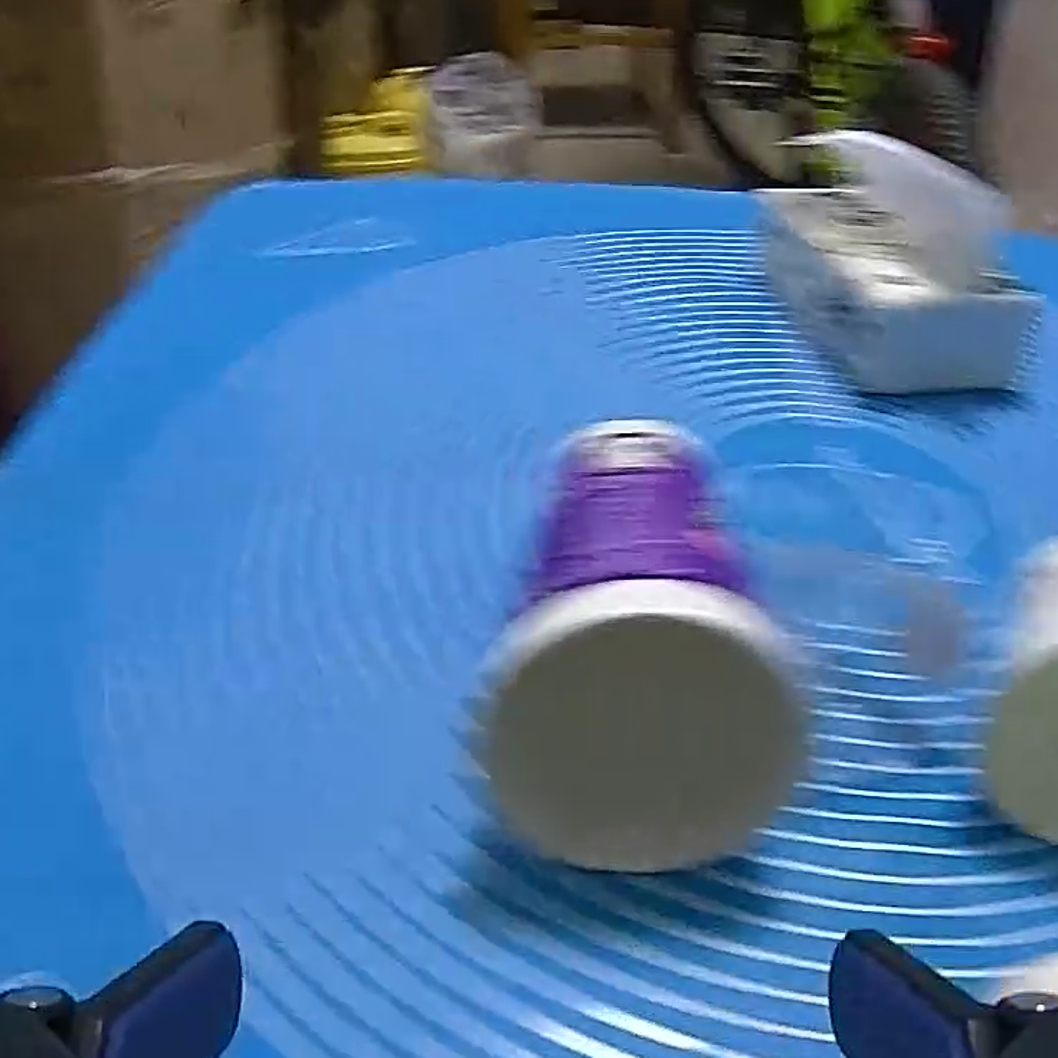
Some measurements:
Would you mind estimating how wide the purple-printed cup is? 65 millimeters
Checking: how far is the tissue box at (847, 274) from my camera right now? 438 millimeters
